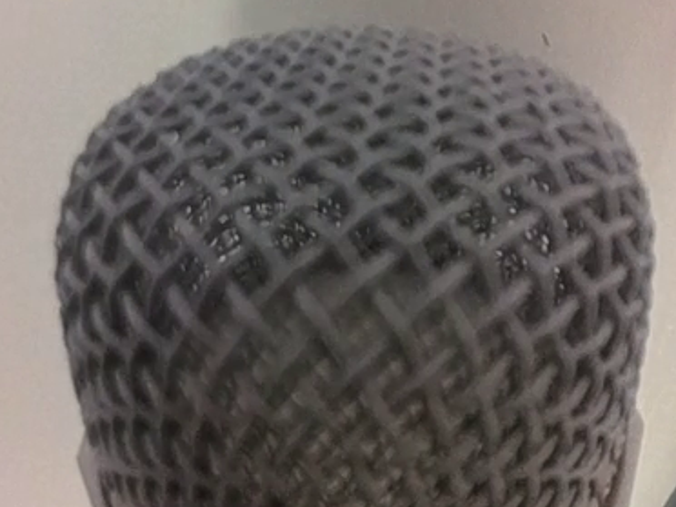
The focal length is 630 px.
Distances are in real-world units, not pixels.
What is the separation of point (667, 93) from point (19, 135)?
178 millimetres

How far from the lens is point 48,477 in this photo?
21.9 cm

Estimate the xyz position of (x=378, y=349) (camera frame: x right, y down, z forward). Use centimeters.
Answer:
(0.3, 0.7, 4.4)

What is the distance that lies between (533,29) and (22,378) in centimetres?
19.7

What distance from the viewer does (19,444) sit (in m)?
0.21

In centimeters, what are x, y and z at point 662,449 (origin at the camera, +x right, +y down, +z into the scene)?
(10.3, 6.6, 17.7)

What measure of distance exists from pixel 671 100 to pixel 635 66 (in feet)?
0.04

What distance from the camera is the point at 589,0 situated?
13.1 cm

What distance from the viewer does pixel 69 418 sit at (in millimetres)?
204

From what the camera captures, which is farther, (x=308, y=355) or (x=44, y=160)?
(x=44, y=160)

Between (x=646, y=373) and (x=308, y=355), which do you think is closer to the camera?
(x=308, y=355)

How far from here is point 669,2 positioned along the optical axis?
128 mm

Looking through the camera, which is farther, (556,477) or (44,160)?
(44,160)

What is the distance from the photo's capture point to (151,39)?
14.9 cm

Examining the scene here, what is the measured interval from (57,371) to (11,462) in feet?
0.20

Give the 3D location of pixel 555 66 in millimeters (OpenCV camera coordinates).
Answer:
(52, -44, 139)

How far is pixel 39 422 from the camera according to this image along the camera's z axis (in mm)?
207

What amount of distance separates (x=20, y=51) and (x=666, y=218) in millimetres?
183

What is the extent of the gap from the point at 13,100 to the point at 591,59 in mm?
158

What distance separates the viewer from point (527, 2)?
13.4 centimetres

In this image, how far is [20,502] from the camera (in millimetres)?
229
